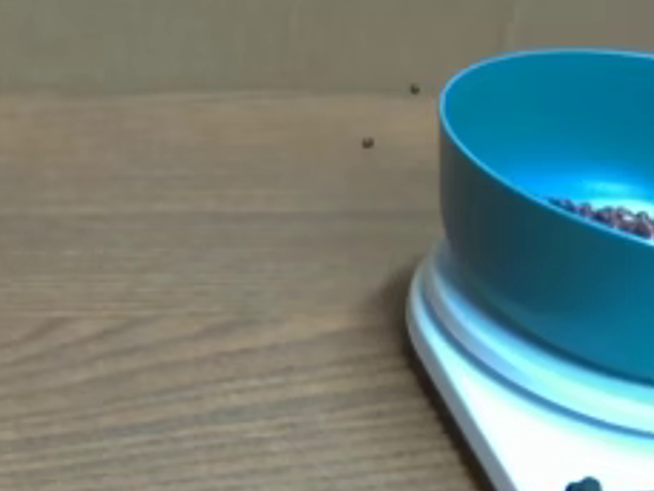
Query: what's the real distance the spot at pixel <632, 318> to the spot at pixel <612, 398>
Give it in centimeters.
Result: 3.7cm
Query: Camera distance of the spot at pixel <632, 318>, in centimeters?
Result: 31.7cm
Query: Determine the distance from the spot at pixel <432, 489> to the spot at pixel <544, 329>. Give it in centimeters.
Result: 6.7cm
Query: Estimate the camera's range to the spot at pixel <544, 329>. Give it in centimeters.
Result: 33.8cm
